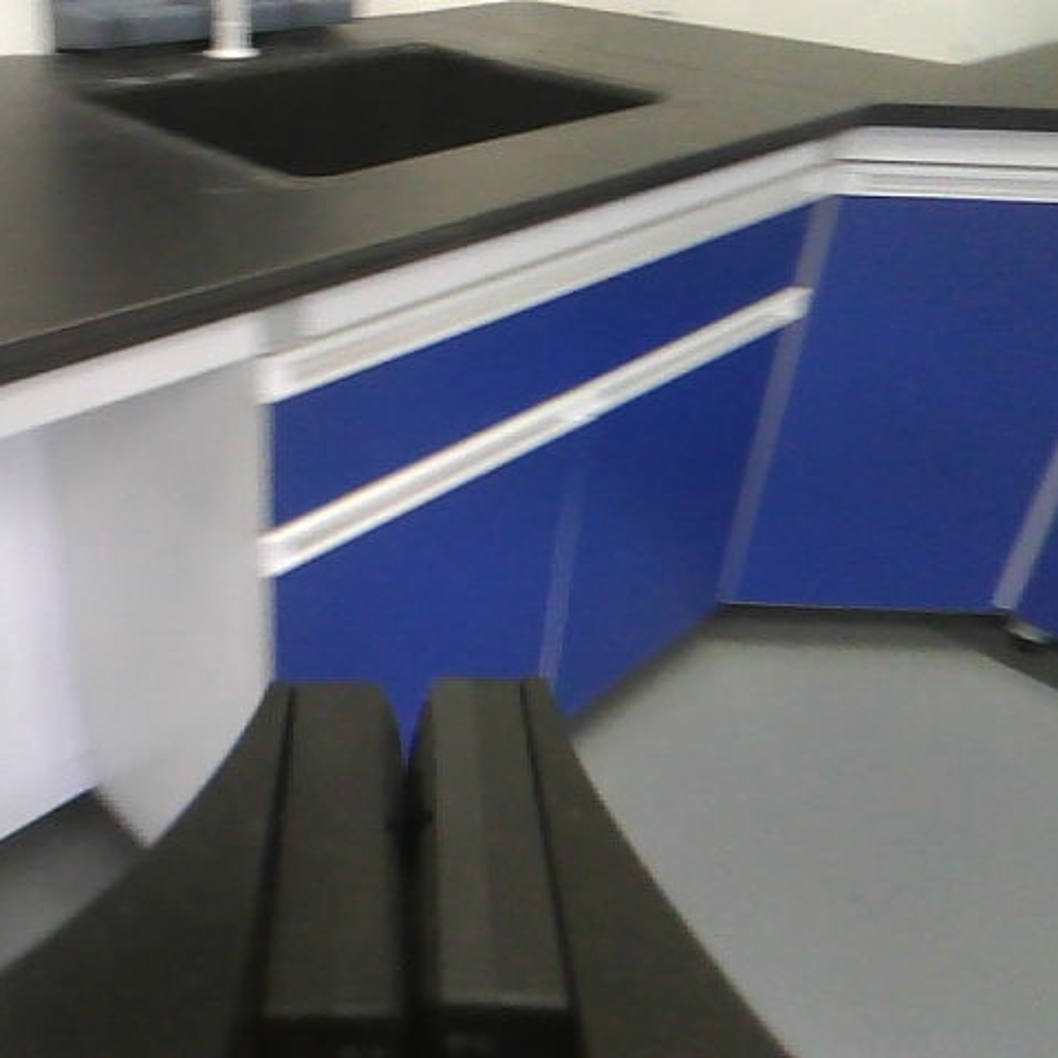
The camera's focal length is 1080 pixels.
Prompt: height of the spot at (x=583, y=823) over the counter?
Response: 6.4 inches

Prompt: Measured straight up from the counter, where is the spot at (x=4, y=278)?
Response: 0.0 inches

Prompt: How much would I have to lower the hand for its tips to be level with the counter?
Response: 5.9 inches

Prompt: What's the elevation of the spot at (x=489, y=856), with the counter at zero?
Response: 6.5 inches

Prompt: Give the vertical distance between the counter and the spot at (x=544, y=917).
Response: 6.6 inches

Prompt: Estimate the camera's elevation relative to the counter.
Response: 9.4 inches

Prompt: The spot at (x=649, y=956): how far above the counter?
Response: 6.6 inches

